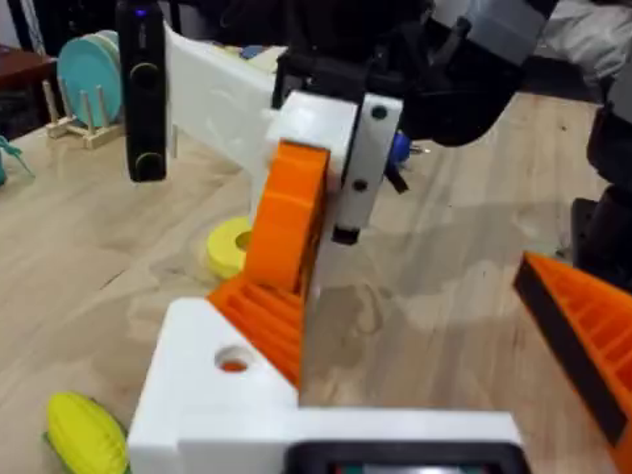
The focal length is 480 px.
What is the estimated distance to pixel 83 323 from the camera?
38.0cm

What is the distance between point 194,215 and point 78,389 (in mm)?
231

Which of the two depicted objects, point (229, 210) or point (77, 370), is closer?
point (77, 370)

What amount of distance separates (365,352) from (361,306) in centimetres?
5.1

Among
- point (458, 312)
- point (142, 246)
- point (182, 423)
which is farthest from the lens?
point (142, 246)

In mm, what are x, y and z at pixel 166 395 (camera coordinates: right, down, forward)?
(-36, 38, 113)

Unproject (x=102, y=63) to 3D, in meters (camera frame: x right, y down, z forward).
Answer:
(-0.283, -0.229, 0.625)

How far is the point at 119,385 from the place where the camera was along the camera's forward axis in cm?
33.4

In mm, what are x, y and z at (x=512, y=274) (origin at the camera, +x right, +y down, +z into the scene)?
(184, 35, 459)

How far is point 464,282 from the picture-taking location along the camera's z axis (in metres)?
0.447

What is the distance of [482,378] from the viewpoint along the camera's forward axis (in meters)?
0.357

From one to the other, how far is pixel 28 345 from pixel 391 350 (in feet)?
0.920

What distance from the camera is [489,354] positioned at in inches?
14.84

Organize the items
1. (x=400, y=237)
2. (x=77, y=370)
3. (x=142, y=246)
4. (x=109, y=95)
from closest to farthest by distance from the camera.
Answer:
(x=77, y=370)
(x=142, y=246)
(x=400, y=237)
(x=109, y=95)

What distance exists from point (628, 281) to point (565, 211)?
0.159 m

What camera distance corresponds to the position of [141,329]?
379 mm

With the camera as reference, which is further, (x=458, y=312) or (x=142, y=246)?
(x=142, y=246)

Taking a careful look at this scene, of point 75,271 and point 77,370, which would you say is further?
point 75,271

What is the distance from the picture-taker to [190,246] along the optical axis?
0.470 meters

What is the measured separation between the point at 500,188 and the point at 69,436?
1.701 ft

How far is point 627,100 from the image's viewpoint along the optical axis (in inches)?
14.06

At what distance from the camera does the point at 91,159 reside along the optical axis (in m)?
0.608

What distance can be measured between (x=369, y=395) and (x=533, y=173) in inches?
16.84
